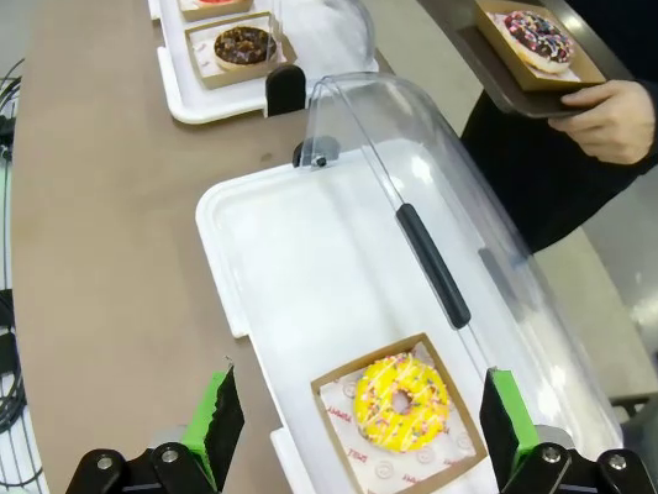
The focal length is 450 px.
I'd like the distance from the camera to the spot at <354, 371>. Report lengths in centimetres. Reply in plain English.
Around 43.4 centimeters.
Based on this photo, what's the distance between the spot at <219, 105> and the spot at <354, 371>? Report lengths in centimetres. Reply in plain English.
Somewhere around 39.0 centimeters.
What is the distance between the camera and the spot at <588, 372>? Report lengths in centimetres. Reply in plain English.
That's 29.9 centimeters.
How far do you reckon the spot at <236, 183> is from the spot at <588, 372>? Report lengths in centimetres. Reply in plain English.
Roughly 41.0 centimeters.
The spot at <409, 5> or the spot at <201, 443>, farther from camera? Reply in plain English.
The spot at <409, 5>, it's more distant.
